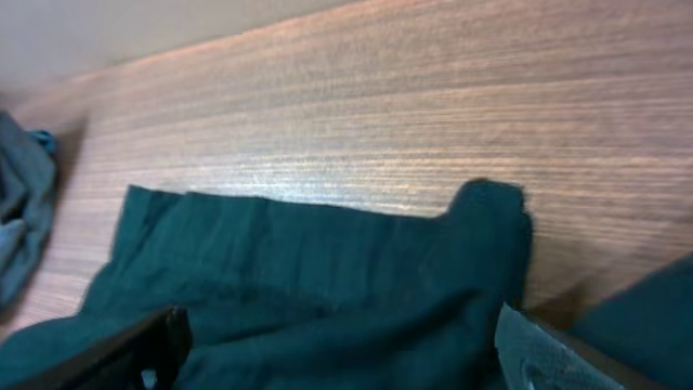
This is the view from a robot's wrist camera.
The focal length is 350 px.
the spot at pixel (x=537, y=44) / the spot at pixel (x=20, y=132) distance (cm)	46.9
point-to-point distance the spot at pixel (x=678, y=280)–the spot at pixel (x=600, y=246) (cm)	2.3
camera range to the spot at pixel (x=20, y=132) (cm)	35.8
